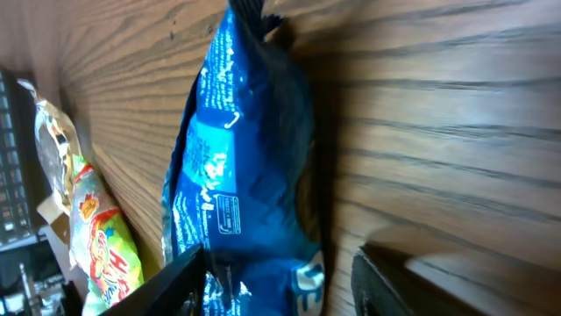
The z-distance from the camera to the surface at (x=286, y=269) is 89 millimetres.
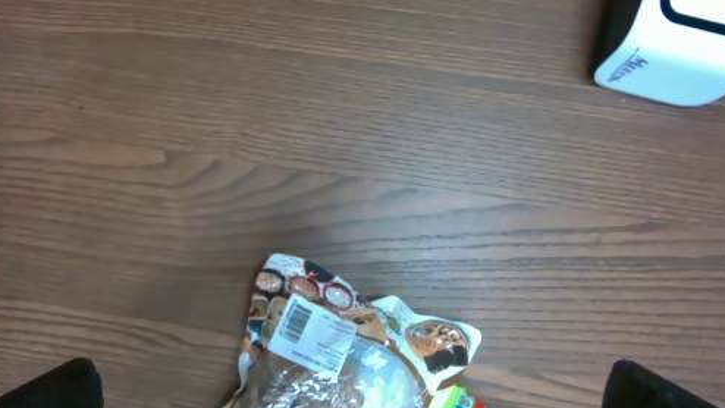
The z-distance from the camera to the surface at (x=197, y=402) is 328 millimetres.
